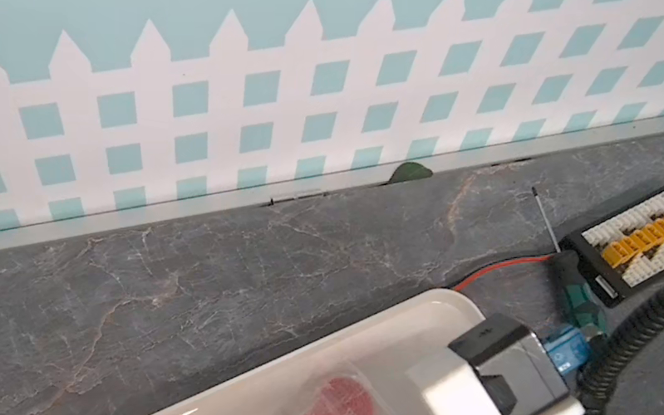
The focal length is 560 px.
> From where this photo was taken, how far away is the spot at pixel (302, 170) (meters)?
0.58
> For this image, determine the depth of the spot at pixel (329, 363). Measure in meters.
0.44
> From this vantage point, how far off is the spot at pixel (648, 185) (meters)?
0.64
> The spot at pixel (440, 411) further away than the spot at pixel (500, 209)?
no
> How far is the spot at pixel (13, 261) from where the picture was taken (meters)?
0.43
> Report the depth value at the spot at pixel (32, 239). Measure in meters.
0.46
